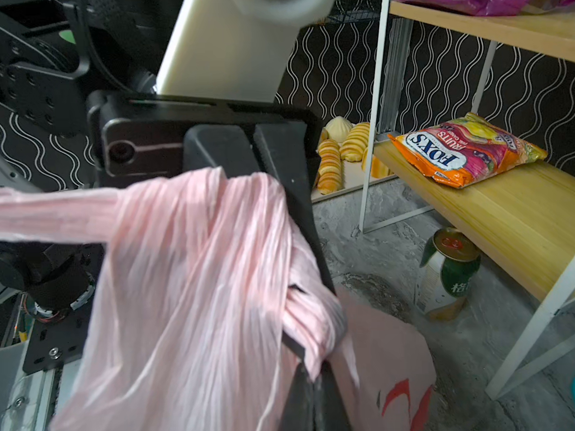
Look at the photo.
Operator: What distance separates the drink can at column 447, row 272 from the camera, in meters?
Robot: Estimated at 0.343 meters.
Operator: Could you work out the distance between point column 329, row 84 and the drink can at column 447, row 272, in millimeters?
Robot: I'd say 571 millimeters.
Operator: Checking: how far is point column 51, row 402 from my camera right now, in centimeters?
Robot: 37.1 centimeters.
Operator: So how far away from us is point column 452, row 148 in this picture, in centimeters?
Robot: Depth: 37.3 centimeters.
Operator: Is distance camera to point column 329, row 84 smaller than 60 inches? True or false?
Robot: true
